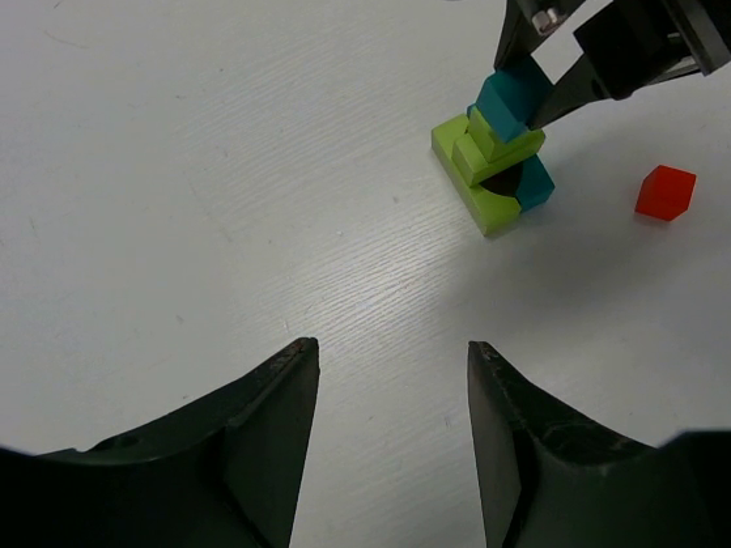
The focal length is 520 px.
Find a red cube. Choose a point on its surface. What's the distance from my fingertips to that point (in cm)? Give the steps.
Where the fingertips would meet: pixel (390, 351), depth ≈ 14.9 cm
Red cube: pixel (667, 190), depth ≈ 32.0 cm
Forward = object depth - fingertip depth = 32.0 - 14.9 = 17.1 cm
Right of the fingertips ≈ 16.8 cm
Down from the fingertips ≈ -8.2 cm
Total distance = √(forward² + right² + down²) = √(17.1² + 16.8² + (-8.2)²) = 25.3 cm
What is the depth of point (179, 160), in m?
0.367
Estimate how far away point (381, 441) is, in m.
0.327
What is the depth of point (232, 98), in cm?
37.3
